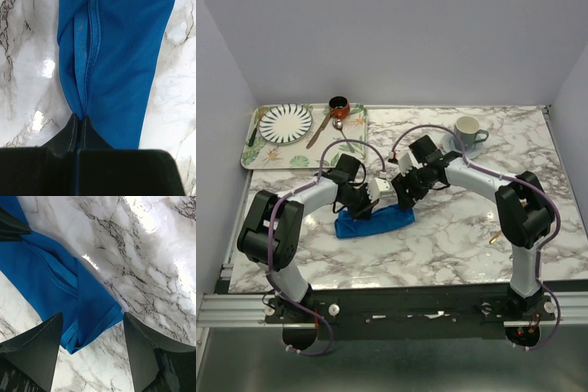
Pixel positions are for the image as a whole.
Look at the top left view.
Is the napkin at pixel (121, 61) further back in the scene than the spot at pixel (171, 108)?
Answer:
Nope.
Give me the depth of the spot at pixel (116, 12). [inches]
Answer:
Approximately 5.2 in.
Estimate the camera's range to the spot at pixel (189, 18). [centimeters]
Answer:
It's roughly 15.0 cm from the lens.
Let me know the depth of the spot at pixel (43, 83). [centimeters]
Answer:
Somewhere near 14.1 cm.
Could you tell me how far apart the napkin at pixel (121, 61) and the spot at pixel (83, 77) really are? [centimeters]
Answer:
Close to 3.6 cm.
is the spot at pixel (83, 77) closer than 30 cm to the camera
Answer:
Yep.
